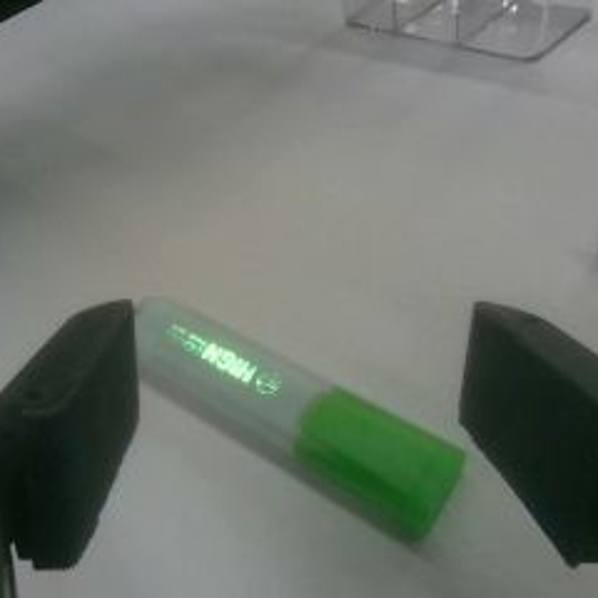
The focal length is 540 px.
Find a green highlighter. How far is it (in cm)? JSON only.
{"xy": [389, 462], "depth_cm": 13.7}
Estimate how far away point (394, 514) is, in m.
0.135
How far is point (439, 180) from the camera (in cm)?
22.5
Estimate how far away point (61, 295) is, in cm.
23.1
